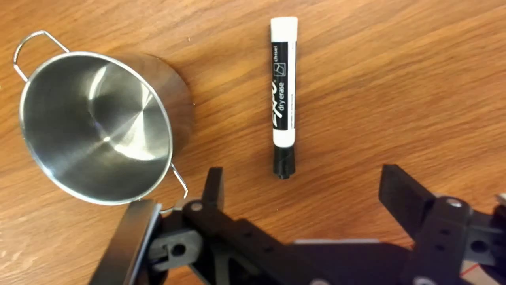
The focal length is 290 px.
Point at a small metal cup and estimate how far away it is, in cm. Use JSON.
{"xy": [99, 130], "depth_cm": 24.7}
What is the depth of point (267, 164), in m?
0.26
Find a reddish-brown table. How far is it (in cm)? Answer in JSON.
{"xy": [355, 99], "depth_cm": 23.3}
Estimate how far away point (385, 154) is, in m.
0.25
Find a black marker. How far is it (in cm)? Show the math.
Position in the image: (284, 87)
Edge pixels: (283, 17), (283, 178)
Size in pixels = 178 - 17 = 161 px
Real size ≈ 12.9 cm
Depth = focal length · real size / size in pixels = 290 · 12.9 / 161 = 23.2 cm
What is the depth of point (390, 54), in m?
0.22
